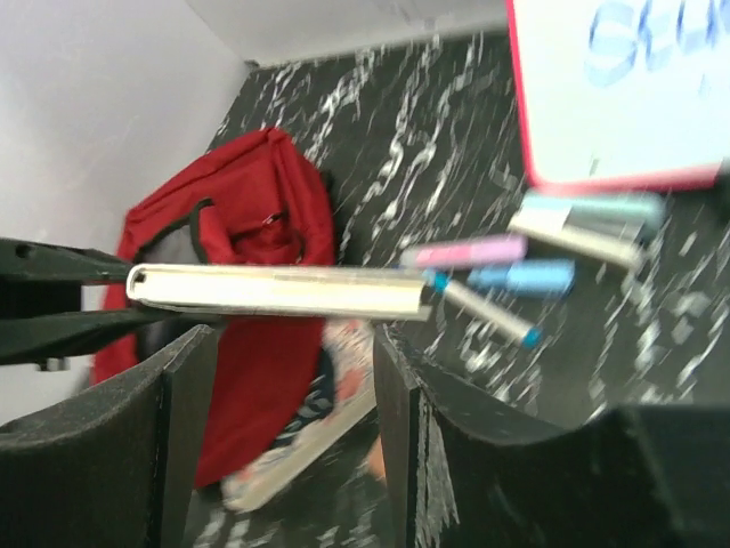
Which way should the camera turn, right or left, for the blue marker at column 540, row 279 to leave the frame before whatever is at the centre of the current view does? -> left
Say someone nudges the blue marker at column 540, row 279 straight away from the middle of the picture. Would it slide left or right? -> right
